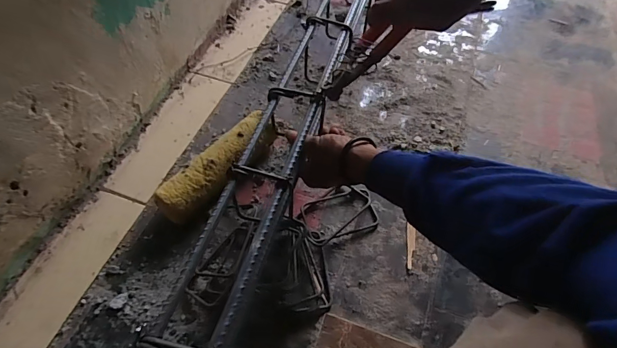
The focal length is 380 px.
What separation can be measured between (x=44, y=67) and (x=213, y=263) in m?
0.34

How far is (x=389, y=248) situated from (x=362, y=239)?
0.142 ft

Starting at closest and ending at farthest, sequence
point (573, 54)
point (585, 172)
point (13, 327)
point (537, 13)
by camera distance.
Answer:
point (13, 327), point (585, 172), point (573, 54), point (537, 13)

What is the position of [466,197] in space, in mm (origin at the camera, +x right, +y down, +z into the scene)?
(141, 21, 335)

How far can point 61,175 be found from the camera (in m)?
0.56

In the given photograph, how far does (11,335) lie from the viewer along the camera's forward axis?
496mm

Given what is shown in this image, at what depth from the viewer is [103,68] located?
0.57m

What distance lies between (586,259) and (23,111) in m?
0.60

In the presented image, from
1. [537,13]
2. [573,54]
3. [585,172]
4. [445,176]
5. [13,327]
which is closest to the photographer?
[445,176]

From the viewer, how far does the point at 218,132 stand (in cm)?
70.8

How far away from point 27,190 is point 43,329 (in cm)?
18.7

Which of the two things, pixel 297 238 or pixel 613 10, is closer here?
pixel 297 238

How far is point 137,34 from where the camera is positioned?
0.62 meters

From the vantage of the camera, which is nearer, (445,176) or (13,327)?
(445,176)

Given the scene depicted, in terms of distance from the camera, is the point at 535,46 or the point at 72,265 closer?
the point at 72,265

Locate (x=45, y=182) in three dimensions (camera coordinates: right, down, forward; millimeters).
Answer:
(-371, 12, 533)

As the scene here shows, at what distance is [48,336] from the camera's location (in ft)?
1.64

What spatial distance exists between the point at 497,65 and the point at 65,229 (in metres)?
0.89

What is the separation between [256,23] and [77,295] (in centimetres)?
67.7

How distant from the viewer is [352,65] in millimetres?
426

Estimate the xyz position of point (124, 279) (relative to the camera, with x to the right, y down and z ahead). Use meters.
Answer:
(-0.264, 0.151, 0.543)

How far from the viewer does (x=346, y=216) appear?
1.977 feet

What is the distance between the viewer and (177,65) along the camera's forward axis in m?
0.76
